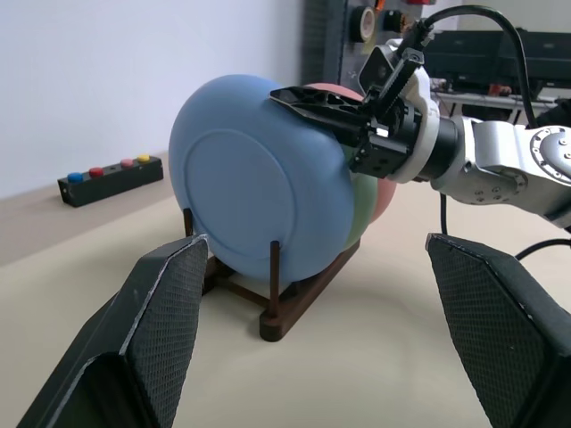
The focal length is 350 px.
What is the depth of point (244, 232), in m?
0.31
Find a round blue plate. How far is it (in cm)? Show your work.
Location: (260, 176)
Edges: (183, 105), (336, 257)
Size in the image = √((336 − 183)² + (257 − 105)²) = 216 px
Real size ≈ 18.0 cm
Depth = focal length × real size ÷ size in the image = 350 × 18.0 ÷ 216 = 29.2 cm
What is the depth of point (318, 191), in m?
0.26
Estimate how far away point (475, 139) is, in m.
0.26
